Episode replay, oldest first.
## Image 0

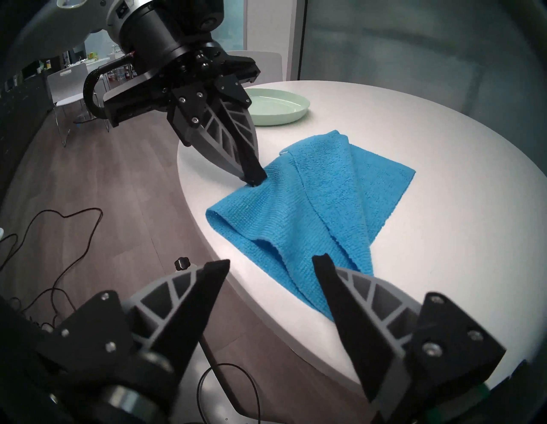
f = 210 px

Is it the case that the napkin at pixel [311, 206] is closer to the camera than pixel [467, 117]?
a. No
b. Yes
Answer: b
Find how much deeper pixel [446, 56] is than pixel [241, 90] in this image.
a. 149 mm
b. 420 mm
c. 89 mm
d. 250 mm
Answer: b
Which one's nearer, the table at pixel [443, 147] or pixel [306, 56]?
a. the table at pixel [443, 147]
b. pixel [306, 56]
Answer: a
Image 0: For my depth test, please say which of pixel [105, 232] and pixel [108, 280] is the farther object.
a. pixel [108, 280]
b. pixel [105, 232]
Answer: b
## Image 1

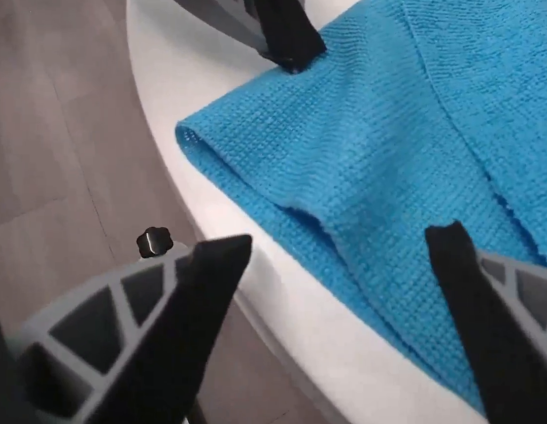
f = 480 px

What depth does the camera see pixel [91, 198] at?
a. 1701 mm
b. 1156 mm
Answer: b
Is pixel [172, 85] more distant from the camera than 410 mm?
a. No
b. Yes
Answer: a
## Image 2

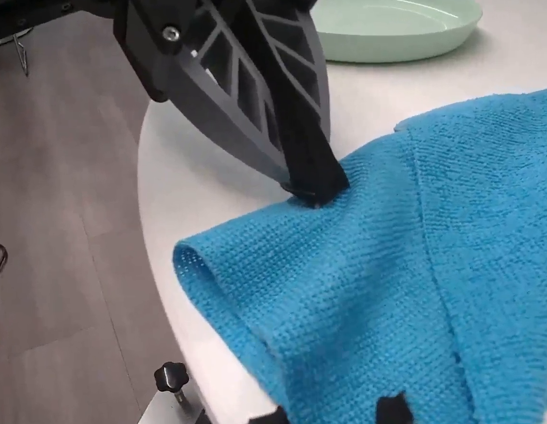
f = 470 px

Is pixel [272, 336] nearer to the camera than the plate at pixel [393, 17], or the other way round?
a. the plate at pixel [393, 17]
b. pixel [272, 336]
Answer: b
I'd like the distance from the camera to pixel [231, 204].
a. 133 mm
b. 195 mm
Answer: b
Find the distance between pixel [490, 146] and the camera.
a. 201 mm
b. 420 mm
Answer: a
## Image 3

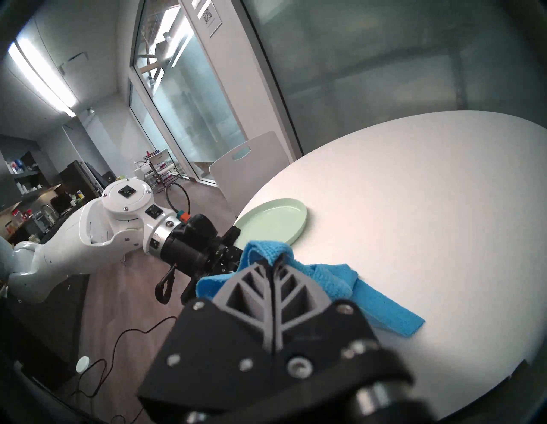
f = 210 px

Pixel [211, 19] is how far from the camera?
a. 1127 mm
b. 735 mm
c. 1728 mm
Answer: a
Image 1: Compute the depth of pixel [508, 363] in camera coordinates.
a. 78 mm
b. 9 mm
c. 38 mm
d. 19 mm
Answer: a
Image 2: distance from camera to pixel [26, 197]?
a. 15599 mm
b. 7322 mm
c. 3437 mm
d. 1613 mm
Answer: d
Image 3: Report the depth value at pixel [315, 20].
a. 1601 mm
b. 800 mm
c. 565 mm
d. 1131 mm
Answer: b
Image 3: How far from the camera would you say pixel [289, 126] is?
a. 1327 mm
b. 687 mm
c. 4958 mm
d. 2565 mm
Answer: a
